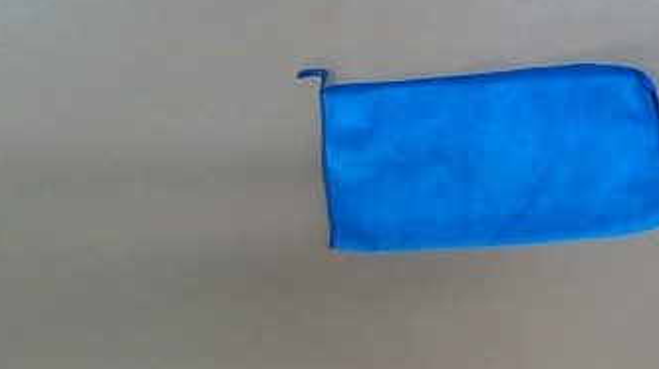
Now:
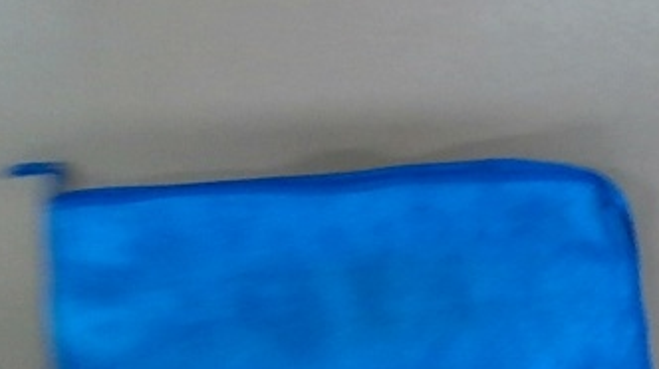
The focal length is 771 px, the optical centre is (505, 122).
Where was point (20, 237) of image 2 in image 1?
[303, 112]
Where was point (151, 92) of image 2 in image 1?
[381, 27]
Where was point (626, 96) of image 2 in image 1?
[654, 26]
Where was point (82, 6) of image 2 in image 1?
out of view
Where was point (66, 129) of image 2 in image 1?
[331, 49]
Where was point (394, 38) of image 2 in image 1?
out of view
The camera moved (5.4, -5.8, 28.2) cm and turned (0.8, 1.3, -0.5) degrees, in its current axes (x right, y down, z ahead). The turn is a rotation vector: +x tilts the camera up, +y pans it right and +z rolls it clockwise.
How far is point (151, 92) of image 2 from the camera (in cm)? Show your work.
In image 1: (381, 27)
Lens distortion: small
Corrected for the turn = (381, 27) rotated by (-0.8, -1.3, 0.5) degrees = (364, 36)
Shift in x = 364 - 151 = 213 px
Pixels from centre = 364 - 505 = -141 px
Depth = (focal length · move right - pixels from centre · move ahead) / shift = (771 · 5.4 - (-141) · 28.2) / 213 = (4163.4 - (-3976.2)) / 213 = 8139.6 / 213 = 38.2 cm
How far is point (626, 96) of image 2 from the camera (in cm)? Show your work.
In image 1: (654, 26)
Lens distortion: small
Corrected for the turn = (654, 26) rotated by (-0.8, -1.3, 0.5) degrees = (636, 39)
Shift in y = 39 - 96 = -57 px
Pixels from centre = 39 - 122 = -83 px
Depth = (focal length · move down - pixels from centre · move ahead) / shift = (771 · (-5.8) - (-83) · 28.2) / (-57) = (-4471.8 - (-2340.6)) / (-57) = -2131.2 / (-57) = 37.4 cm
